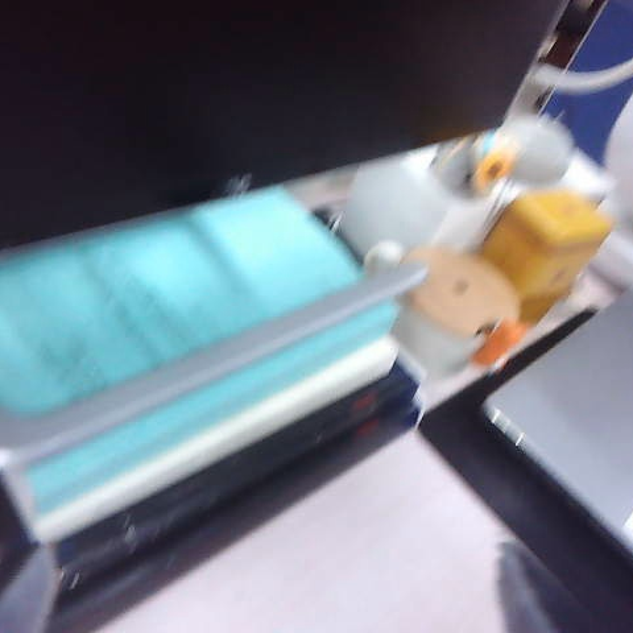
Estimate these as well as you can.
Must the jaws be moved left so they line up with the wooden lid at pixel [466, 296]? Nope.
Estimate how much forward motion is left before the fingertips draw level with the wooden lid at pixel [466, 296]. 361 mm.
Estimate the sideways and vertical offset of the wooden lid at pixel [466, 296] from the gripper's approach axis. Right by 117 mm / down by 135 mm.
